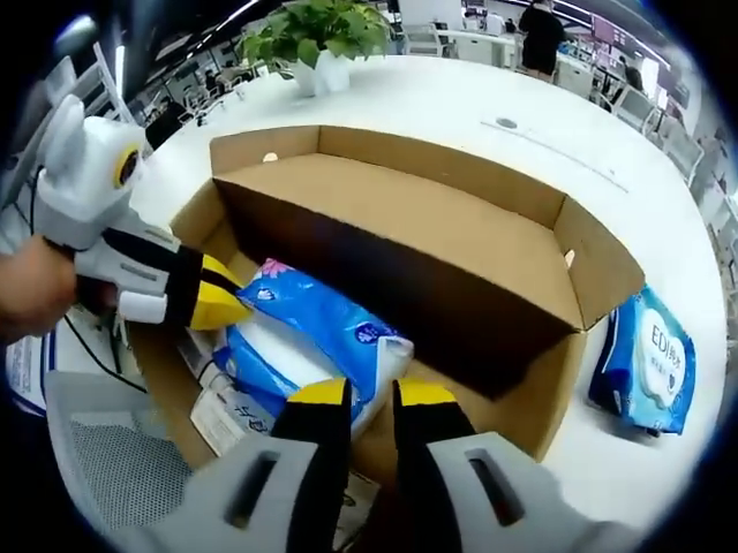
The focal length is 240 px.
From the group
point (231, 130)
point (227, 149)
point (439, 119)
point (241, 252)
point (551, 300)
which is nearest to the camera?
point (551, 300)

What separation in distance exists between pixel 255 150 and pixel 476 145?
0.926 ft

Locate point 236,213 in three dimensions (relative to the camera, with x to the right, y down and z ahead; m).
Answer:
(-0.128, -0.057, 0.205)

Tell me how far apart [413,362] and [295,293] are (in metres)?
0.092

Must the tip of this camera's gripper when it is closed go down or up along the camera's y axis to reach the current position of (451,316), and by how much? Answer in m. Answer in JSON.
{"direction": "up", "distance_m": 0.032}

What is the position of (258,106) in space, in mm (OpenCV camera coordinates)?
(-358, -536, 589)

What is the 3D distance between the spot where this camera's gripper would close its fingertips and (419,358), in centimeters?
4.0

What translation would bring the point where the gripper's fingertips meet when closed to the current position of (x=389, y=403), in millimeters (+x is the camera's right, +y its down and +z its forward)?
(2, 33, 18)

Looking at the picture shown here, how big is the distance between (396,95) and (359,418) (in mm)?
560

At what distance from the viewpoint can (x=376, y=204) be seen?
14.6cm

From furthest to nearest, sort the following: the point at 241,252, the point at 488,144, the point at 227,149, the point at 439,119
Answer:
the point at 439,119
the point at 488,144
the point at 241,252
the point at 227,149

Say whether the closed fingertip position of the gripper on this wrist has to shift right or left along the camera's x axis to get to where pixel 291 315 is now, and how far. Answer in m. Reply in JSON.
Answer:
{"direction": "left", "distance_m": 0.058}

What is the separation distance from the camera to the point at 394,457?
0.125 m

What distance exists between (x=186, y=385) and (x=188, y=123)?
156.6 centimetres

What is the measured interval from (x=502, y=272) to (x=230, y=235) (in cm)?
25.0

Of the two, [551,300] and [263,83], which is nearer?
[551,300]

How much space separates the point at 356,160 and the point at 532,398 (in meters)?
0.279

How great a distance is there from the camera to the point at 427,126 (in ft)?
1.063

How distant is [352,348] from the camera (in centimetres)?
12.5

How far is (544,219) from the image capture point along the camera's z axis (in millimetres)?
180

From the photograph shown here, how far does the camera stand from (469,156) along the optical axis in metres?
0.199

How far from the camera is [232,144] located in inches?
7.40

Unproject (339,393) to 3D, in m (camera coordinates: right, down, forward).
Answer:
(-0.012, 0.049, 0.089)

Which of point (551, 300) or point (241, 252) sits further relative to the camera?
point (241, 252)

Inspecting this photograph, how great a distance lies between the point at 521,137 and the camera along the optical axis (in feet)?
0.933

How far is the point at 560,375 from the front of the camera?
6.9 cm

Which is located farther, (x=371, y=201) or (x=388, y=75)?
(x=388, y=75)
